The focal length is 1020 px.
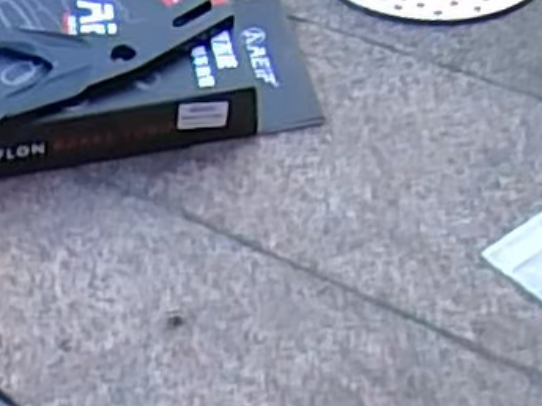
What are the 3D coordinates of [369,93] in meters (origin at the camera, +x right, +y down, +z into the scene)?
(0.063, -0.071, 0.664)

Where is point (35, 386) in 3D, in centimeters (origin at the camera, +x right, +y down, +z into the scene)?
(-12.0, 9.4, 51.6)

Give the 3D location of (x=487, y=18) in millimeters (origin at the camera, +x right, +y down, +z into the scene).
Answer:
(148, -127, 711)

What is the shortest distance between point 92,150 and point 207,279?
0.121 meters

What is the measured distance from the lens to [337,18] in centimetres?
72.1

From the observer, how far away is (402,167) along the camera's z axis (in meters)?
0.618

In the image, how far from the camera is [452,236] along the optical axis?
22.89 inches

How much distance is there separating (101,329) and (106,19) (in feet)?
0.729

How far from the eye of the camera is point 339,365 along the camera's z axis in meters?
0.521

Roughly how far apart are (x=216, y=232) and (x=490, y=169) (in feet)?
0.550

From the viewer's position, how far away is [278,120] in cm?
64.5

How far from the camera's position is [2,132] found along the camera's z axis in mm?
592

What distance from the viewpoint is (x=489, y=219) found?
0.589 meters

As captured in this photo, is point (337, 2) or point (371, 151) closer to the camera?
point (371, 151)

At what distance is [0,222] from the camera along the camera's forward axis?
1.952 ft

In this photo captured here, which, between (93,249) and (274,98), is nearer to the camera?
(93,249)

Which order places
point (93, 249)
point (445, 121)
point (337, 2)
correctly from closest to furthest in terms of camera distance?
point (93, 249) < point (445, 121) < point (337, 2)

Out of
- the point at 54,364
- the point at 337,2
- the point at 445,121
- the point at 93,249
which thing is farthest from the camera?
the point at 337,2

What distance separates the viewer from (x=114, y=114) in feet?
1.982

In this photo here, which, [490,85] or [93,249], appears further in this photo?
[490,85]

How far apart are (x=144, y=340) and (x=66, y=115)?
0.150 metres

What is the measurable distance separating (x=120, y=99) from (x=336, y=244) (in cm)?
15.5

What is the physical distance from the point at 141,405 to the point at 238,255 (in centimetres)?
10.7
